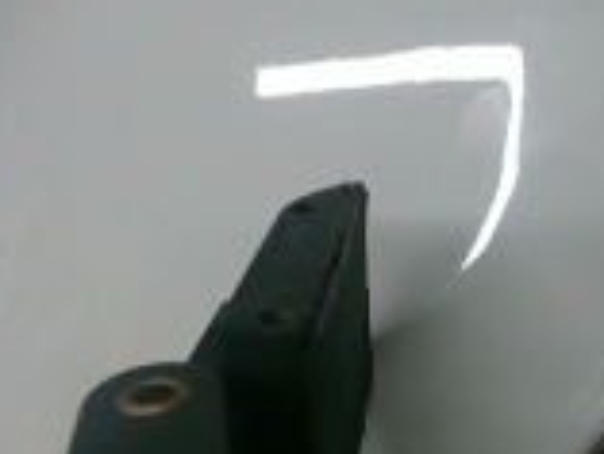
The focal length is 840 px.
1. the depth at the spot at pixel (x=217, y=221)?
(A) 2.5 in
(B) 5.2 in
B
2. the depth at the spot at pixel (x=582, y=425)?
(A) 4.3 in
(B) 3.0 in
B
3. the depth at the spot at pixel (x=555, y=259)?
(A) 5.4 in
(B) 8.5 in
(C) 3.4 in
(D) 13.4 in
C
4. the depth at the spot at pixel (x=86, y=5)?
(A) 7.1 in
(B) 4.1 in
A
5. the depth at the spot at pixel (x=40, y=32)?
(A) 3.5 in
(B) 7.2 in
B
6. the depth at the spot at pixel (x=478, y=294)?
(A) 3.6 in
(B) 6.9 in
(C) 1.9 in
A
